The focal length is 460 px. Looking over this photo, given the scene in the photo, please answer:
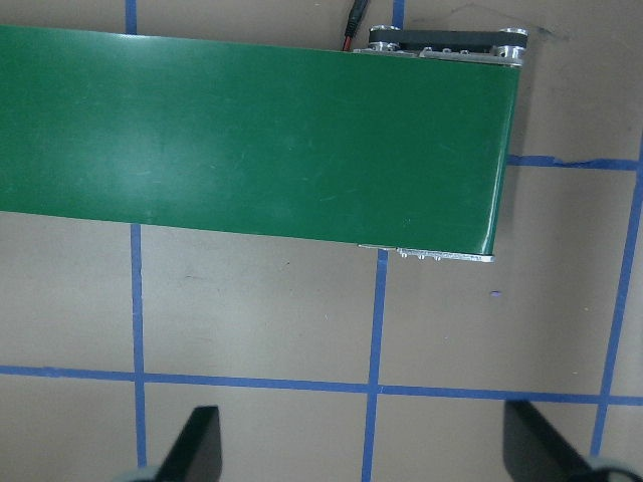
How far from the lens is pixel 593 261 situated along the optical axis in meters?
0.458

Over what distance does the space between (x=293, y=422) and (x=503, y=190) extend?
0.322 meters

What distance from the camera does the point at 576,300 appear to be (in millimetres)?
465

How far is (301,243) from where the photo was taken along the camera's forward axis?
0.461 m

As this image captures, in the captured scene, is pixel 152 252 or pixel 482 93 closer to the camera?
pixel 482 93

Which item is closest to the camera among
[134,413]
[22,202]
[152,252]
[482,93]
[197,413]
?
[197,413]

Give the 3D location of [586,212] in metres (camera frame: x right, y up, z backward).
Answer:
(0.251, 0.025, -0.450)

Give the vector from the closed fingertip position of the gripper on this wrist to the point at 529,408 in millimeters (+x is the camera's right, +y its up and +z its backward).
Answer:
(49, 10, 23)

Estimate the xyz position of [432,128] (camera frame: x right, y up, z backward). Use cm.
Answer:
(8.4, 8.8, -37.0)

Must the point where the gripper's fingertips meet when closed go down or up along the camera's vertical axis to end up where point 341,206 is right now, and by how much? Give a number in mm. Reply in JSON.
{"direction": "up", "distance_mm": 86}

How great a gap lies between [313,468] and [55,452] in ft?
0.935

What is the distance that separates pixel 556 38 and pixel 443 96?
148mm

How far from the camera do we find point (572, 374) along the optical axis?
0.480 m

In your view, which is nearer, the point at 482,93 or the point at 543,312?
the point at 482,93

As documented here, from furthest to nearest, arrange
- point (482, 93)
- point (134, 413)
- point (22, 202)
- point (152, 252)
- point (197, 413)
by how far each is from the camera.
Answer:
point (134, 413), point (152, 252), point (22, 202), point (482, 93), point (197, 413)

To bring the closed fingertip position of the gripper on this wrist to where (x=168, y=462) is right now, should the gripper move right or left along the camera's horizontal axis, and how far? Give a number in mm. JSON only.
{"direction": "left", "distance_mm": 49}

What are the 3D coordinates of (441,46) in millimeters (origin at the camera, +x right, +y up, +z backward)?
(91, 153, -372)

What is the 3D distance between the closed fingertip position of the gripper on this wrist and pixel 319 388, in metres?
0.342

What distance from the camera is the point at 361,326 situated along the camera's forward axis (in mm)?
475

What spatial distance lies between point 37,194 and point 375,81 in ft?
0.964

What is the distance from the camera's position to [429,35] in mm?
372

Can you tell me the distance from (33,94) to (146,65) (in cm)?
9.7

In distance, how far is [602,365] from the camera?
477 mm

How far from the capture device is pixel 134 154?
37.8 cm

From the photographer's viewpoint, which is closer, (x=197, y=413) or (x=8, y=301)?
(x=197, y=413)

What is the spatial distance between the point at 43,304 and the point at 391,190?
0.375 metres

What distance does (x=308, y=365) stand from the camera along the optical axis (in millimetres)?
483
